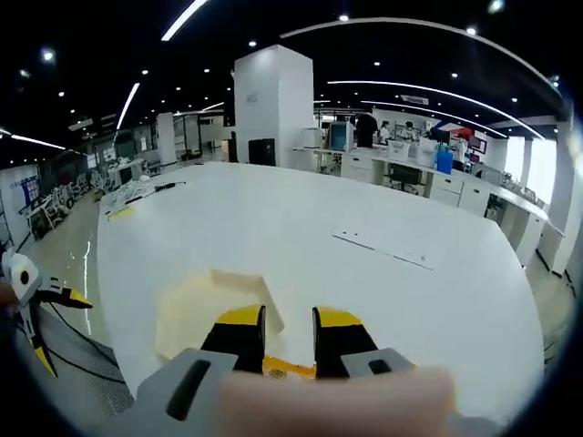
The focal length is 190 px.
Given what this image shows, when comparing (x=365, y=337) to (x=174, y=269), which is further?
(x=174, y=269)

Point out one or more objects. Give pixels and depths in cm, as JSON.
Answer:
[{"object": "yellow packet", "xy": [288, 369], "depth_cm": 20.7}]

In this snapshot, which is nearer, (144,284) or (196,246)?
(144,284)

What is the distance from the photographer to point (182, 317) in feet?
0.845

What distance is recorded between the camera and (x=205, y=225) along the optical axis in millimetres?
575

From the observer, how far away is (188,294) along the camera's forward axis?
0.982 ft

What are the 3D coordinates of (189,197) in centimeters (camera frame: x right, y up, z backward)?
(-48.1, 11.7, -83.2)

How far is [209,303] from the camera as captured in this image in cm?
29.9

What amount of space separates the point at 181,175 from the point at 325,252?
1.331 m

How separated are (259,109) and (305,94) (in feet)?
3.039

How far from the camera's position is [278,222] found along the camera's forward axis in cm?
58.5

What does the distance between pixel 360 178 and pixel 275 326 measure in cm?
234.1

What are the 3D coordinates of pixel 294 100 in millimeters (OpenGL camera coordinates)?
(89, 2023, -2768)

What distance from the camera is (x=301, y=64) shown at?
2.561 meters

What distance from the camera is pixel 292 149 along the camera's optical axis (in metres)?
2.901

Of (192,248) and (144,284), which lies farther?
(192,248)

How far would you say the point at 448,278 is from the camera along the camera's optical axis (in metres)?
0.323

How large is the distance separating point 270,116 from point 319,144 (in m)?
0.913
